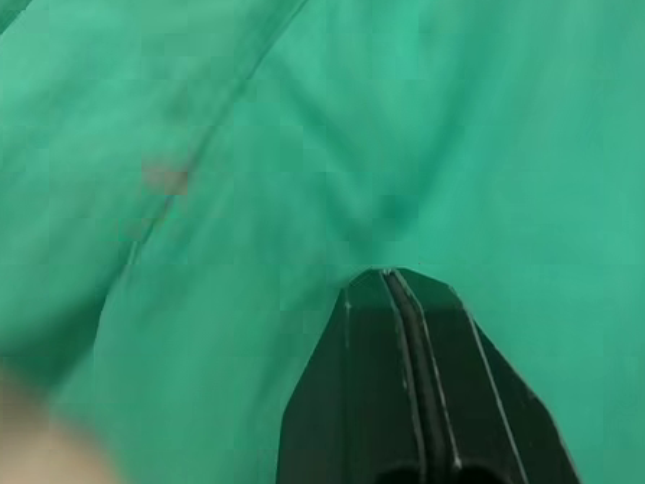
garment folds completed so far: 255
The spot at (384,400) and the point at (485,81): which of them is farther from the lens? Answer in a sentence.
As for the spot at (384,400) and the point at (485,81), the farther away is the point at (485,81).
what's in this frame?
A wrinkled green fabric-like surface fills most of the view, with dark gripper jaws at the bottom and a blurry beige shape in the lower left corner.
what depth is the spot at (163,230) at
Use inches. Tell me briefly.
The spot at (163,230) sits 3.6 inches from the camera.
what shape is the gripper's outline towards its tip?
Tapered, with a blunt end
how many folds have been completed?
255 folds
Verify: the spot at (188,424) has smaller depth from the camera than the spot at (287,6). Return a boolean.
True
